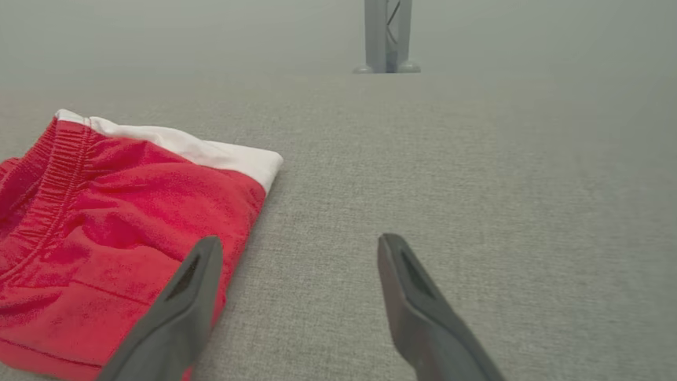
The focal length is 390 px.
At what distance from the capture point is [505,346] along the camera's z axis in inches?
6.73

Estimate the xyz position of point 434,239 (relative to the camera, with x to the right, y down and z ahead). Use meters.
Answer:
(0.051, 0.027, 0.215)

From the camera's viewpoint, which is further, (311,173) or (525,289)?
(311,173)

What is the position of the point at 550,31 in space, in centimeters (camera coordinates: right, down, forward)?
(31.4, -23.8, 62.4)

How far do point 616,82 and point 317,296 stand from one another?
328 mm

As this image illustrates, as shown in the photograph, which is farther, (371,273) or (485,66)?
(485,66)

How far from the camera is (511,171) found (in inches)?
10.09

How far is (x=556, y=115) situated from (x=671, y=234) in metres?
0.12

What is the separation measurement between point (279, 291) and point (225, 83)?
10.89 inches

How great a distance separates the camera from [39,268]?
0.17m

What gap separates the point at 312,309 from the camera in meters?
0.19

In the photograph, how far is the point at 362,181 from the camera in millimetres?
254

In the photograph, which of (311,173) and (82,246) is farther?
(311,173)

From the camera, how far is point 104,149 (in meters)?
0.22

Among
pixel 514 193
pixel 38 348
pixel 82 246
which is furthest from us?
pixel 514 193

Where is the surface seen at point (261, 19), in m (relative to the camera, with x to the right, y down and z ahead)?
(-0.129, -0.285, 0.652)

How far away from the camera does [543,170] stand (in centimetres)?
25.6

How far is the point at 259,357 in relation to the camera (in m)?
0.17

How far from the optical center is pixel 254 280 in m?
0.20

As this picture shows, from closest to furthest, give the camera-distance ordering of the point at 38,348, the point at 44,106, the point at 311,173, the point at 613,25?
the point at 38,348
the point at 311,173
the point at 44,106
the point at 613,25

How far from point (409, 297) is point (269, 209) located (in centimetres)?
16.6

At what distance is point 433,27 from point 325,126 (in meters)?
0.42

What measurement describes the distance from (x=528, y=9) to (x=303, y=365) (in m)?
0.63
